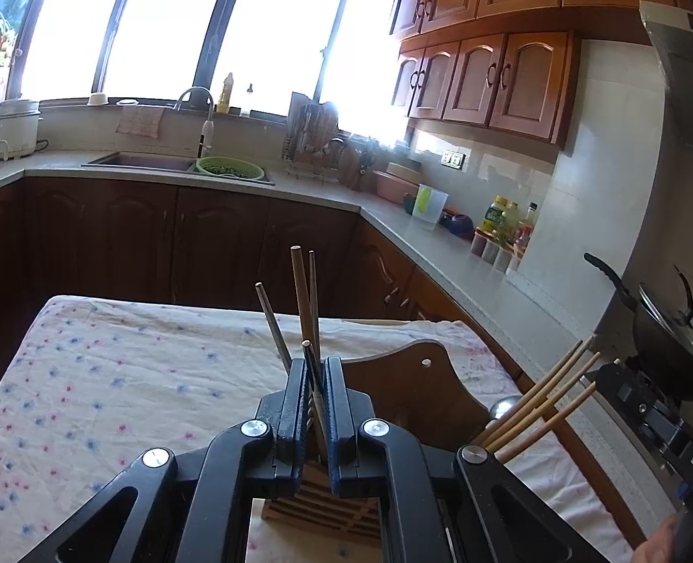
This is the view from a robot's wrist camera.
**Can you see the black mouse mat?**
no

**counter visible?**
yes

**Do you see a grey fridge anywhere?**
no

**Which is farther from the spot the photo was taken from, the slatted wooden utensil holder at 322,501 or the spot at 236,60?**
the spot at 236,60

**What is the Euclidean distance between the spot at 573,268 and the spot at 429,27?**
47.3 inches

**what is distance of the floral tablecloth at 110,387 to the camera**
10.6 inches

